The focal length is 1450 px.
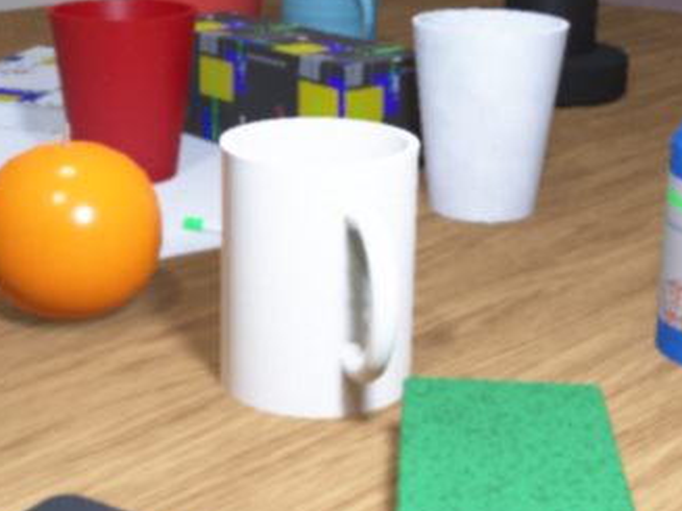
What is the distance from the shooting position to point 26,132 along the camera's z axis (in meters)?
0.985

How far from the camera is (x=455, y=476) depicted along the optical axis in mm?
457

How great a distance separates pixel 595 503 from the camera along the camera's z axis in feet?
1.450

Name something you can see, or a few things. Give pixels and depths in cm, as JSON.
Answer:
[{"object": "cup", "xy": [126, 76], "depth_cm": 82.9}, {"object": "mug", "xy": [318, 265], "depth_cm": 54.1}]

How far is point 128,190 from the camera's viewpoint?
62.7 centimetres

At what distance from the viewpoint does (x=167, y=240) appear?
0.764m

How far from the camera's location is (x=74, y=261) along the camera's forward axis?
2.011ft

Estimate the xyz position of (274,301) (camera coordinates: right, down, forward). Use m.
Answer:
(-0.025, 0.017, 0.550)

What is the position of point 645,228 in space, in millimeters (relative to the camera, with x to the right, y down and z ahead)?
(168, -15, 804)

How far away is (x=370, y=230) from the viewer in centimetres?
51.5

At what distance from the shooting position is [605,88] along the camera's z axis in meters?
1.096
